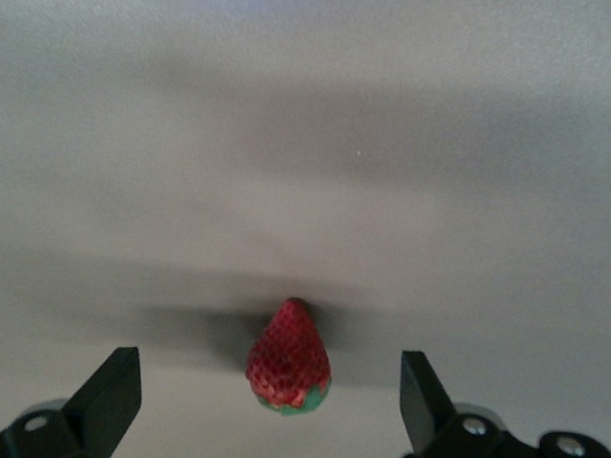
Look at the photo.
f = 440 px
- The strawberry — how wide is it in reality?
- 1.2 inches
